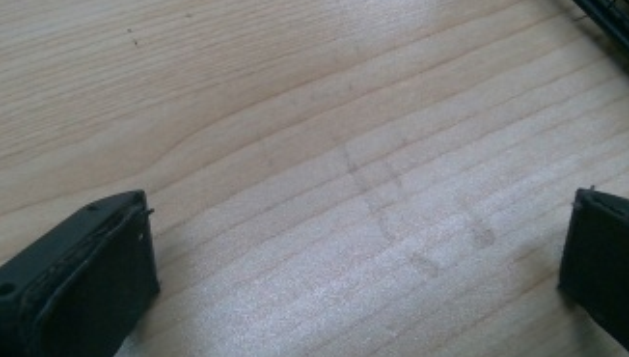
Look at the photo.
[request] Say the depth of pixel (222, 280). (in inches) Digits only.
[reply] 3.8
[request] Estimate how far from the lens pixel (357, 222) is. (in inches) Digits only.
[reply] 4.0
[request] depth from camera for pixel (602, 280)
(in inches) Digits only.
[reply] 3.0
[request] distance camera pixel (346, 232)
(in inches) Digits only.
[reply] 4.0
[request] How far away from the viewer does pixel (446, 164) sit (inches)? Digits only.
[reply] 4.3
